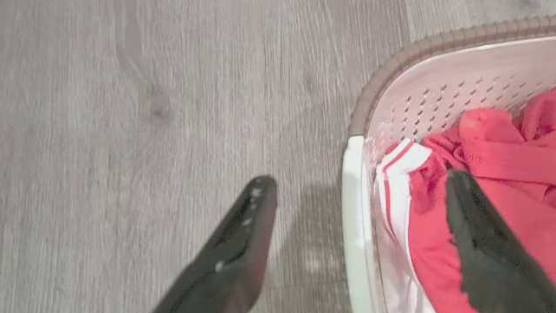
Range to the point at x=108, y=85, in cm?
43.0cm
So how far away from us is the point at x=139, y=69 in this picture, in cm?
42.8cm
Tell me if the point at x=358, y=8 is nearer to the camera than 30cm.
no
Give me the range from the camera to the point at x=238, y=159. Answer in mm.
389mm
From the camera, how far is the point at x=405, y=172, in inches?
11.7in
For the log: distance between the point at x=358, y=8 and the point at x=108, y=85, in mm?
245mm
